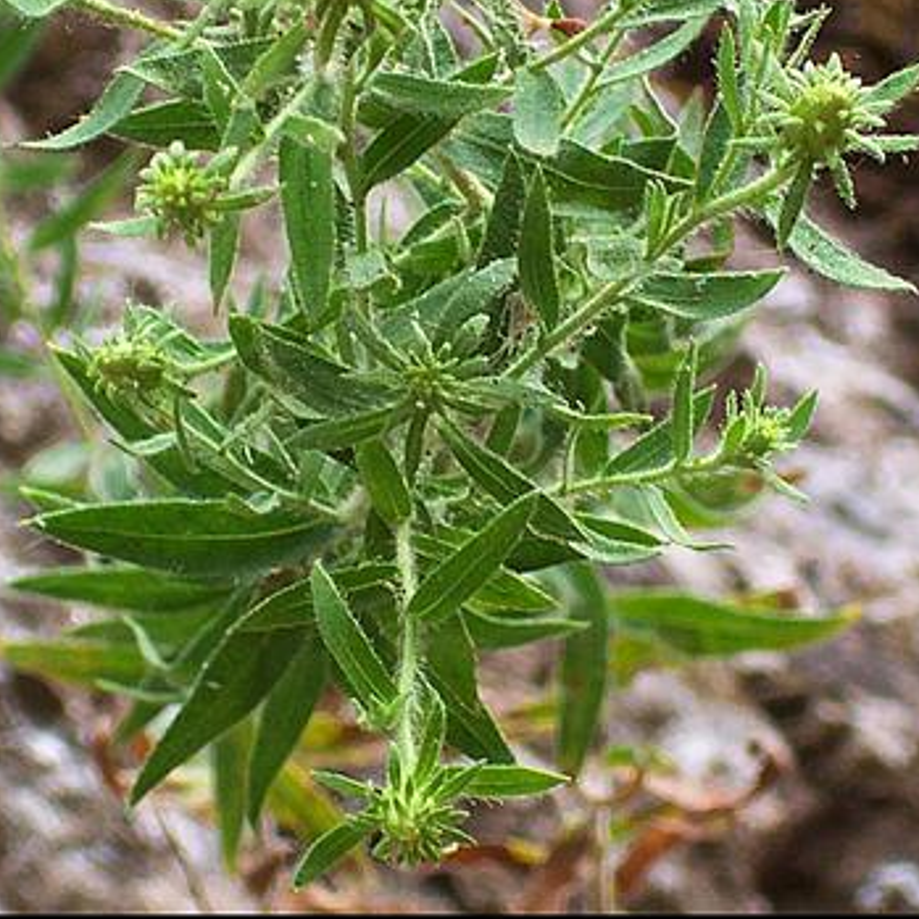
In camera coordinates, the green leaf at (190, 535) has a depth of 26.3 centimetres.
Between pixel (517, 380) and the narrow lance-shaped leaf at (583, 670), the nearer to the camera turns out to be pixel (517, 380).
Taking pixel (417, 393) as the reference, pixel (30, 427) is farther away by 15.4 centimetres.
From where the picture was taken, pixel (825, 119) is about 23.3 centimetres away.
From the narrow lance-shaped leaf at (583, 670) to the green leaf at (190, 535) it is 7.2 centimetres.
